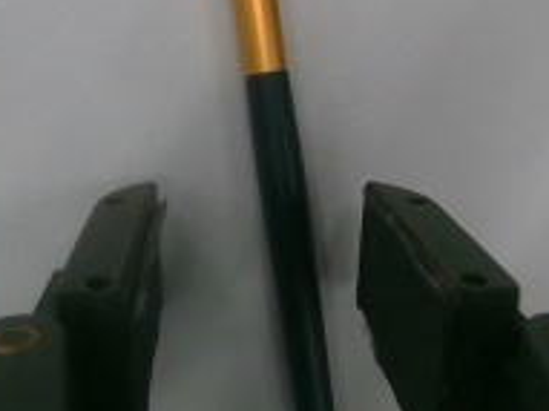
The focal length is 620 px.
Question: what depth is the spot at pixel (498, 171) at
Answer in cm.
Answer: 12.6 centimeters

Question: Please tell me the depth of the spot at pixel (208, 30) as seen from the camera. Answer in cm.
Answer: 10.8 centimeters

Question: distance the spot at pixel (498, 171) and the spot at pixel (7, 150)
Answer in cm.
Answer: 9.2 centimeters

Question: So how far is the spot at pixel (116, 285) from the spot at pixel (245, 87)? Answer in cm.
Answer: 5.2 centimeters

